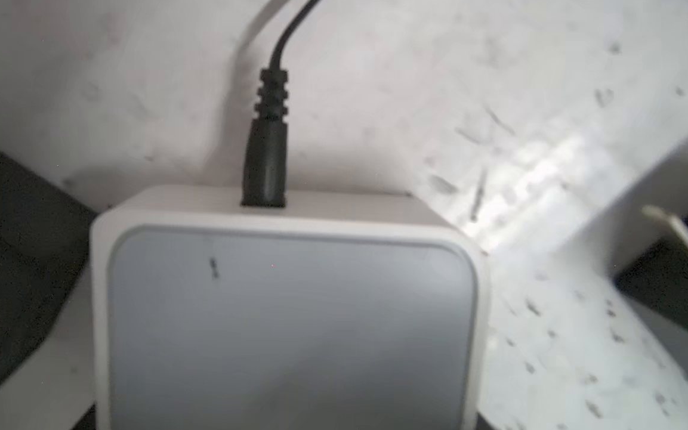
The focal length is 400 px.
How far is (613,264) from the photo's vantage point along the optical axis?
9.6cm

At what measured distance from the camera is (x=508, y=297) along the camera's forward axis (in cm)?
9.5

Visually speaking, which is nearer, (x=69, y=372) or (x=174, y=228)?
(x=174, y=228)

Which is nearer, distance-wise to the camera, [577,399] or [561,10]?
[561,10]

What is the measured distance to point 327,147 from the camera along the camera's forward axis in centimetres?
8.1

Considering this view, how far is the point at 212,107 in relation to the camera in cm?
7.6

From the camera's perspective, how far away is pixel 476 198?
8.8 cm

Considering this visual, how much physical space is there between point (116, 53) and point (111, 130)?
0.048 ft

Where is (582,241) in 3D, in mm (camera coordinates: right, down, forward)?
(48, 4, 93)

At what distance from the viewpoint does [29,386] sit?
3.43 inches

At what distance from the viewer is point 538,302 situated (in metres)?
0.10

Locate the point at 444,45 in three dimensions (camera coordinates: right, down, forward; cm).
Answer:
(1.9, -3.1, 7.8)

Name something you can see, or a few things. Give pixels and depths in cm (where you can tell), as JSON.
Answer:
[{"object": "black barrel plug", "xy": [266, 168], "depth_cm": 7.4}, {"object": "white switch", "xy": [286, 348]}]

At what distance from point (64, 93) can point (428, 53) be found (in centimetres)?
7.3

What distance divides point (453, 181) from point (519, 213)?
1.5 centimetres

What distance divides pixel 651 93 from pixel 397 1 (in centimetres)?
5.2

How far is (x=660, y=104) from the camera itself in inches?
3.43
